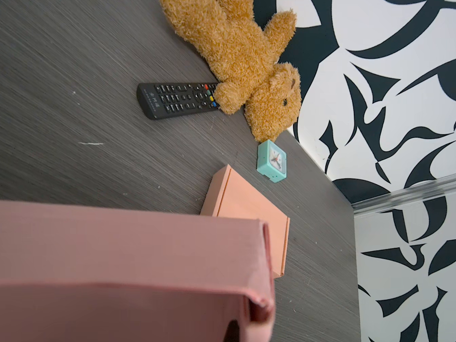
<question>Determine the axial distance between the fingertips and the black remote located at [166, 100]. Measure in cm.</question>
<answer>27.6cm</answer>
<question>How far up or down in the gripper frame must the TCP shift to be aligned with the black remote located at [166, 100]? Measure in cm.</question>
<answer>6.2cm up</answer>
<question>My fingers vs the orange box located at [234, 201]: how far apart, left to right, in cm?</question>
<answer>1.3cm to the left</answer>
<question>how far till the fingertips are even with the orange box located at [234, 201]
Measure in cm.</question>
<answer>22.8cm</answer>
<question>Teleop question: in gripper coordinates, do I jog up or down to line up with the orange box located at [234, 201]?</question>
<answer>down</answer>
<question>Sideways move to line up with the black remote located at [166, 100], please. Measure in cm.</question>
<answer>10.4cm to the left</answer>
